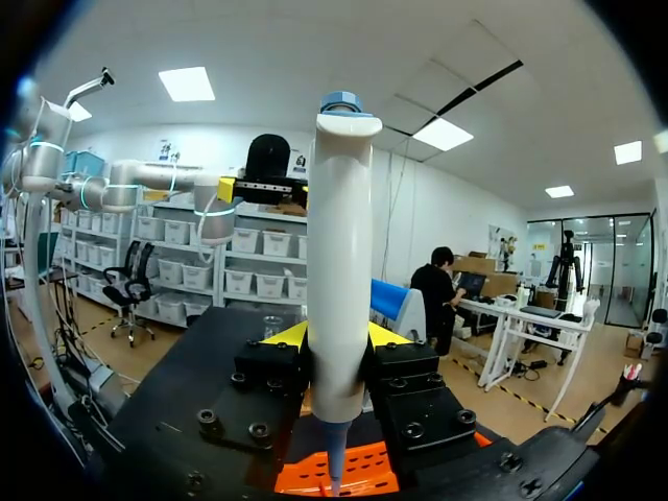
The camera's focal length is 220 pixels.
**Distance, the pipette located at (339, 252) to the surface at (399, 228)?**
3.1 metres

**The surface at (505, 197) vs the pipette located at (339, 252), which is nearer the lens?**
The pipette located at (339, 252)

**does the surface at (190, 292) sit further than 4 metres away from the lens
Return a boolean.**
False

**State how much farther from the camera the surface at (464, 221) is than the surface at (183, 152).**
1.3 metres

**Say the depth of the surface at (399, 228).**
3.1 metres

